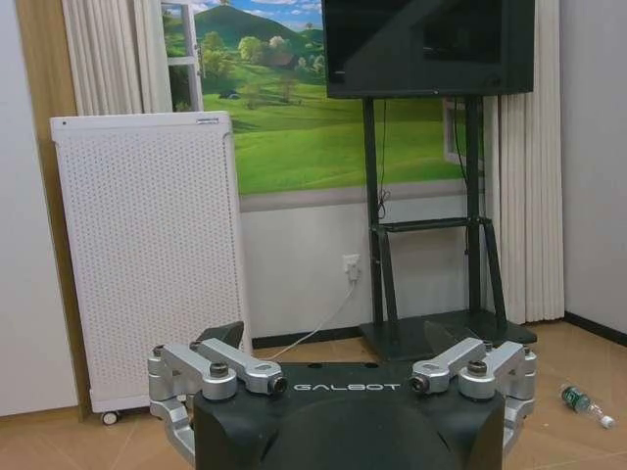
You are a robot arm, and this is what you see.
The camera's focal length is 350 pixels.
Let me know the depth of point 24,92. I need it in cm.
about 90.1 cm
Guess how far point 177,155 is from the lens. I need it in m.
about 0.963 m
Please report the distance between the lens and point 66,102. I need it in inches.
about 44.9 in
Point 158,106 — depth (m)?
about 1.257 m
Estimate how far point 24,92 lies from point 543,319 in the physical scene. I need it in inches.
about 84.0 in
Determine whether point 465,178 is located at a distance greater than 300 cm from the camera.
no
